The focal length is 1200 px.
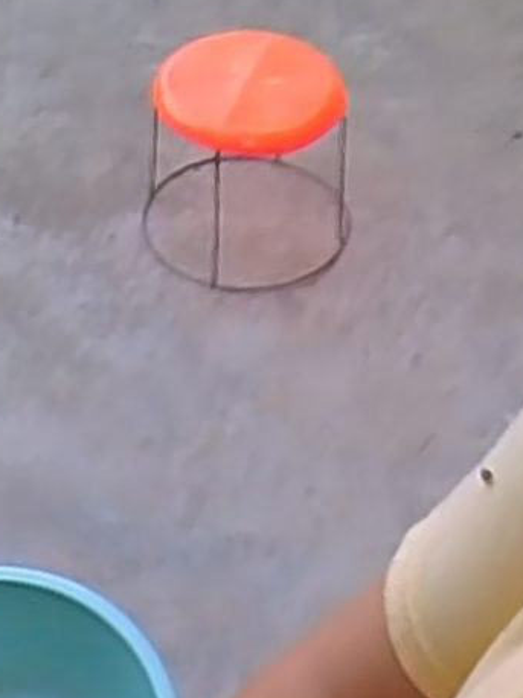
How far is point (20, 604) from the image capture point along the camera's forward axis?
1.100 meters

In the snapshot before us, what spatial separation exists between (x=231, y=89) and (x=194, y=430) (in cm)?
47.3

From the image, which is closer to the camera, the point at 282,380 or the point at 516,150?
the point at 282,380

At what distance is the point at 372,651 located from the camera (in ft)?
1.308

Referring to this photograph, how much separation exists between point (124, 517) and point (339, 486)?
0.282 m

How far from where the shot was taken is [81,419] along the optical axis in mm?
1602

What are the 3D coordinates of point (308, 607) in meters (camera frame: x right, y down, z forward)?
(0.057, 0.319, 1.492)

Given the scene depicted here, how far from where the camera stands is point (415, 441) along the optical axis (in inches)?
63.78

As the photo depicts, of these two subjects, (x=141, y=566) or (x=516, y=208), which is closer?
(x=141, y=566)

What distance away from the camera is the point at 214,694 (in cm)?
142.7

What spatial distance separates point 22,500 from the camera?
59.17 inches

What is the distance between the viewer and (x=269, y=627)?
1.474 metres

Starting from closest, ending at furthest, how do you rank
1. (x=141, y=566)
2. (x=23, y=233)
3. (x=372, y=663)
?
(x=372, y=663)
(x=141, y=566)
(x=23, y=233)

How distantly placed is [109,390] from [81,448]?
0.108 m

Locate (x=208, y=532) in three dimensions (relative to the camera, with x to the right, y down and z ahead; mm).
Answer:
(-68, 231, 1512)

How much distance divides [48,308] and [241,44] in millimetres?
471

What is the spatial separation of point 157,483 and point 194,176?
23.81 inches

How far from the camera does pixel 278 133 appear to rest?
160.5cm

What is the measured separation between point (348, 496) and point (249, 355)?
25.7 cm

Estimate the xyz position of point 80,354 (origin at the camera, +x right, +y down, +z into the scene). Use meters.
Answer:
(-0.256, 0.007, 1.676)

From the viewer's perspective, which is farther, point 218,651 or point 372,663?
point 218,651

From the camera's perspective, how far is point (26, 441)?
5.181 feet

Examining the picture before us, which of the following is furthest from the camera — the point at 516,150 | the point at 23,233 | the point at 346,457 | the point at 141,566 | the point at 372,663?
the point at 516,150
